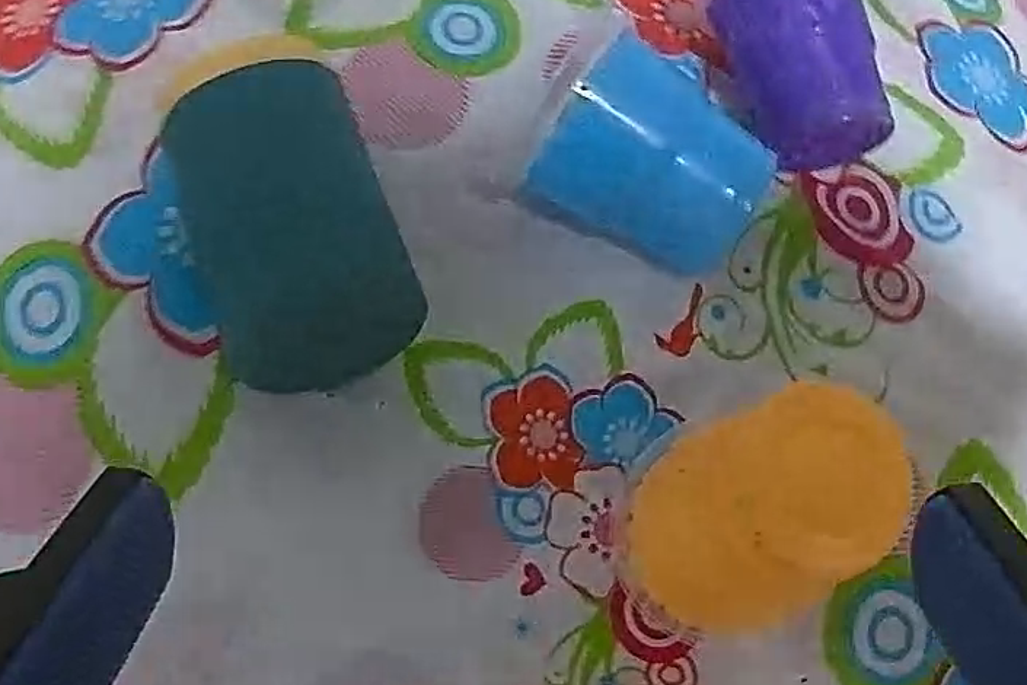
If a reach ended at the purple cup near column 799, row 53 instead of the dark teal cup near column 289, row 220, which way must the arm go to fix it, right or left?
left
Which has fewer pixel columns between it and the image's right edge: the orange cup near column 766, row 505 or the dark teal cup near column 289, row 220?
the orange cup
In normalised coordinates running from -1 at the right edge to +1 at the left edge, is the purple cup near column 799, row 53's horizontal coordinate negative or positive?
negative
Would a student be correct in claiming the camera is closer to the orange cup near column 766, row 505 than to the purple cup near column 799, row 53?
yes
